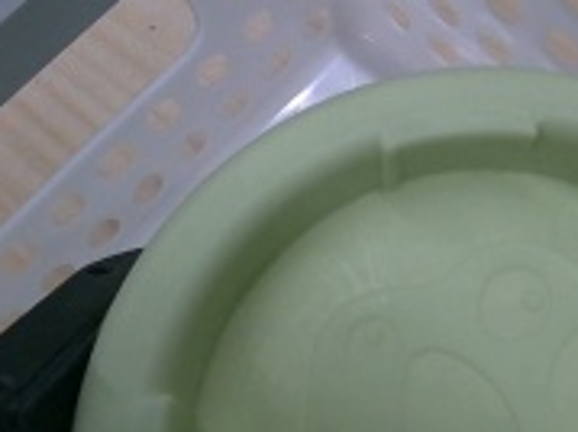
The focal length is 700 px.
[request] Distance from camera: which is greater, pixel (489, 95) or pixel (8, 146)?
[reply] Pixel (8, 146).
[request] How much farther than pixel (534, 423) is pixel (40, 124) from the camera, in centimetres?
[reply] 12.9 cm.
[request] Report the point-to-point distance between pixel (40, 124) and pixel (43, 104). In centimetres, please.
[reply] 0.5 cm.
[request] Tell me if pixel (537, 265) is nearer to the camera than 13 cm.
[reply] Yes.
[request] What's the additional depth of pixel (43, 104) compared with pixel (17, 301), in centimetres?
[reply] 3.6 cm.
